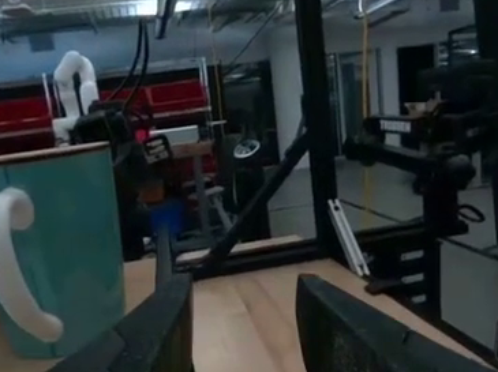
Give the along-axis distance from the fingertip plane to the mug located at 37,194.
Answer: Estimated 0.128 m.
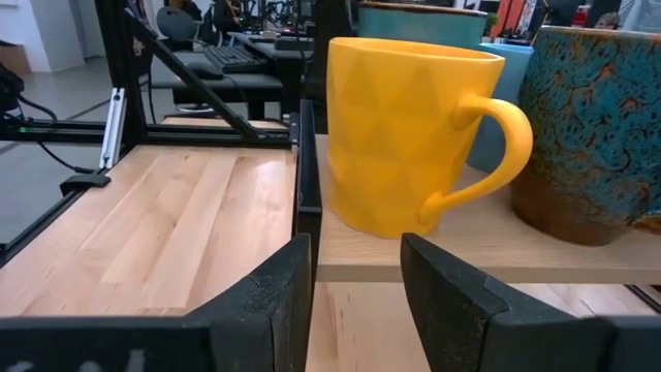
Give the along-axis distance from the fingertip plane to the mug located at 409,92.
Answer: Estimated 0.054 m.
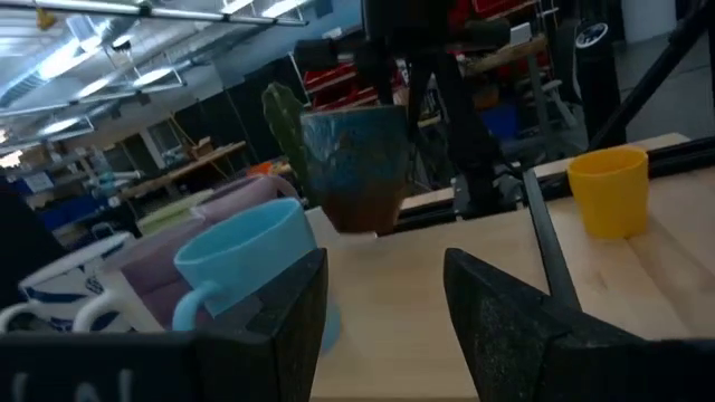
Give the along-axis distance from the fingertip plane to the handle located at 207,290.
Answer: Estimated 0.075 m.
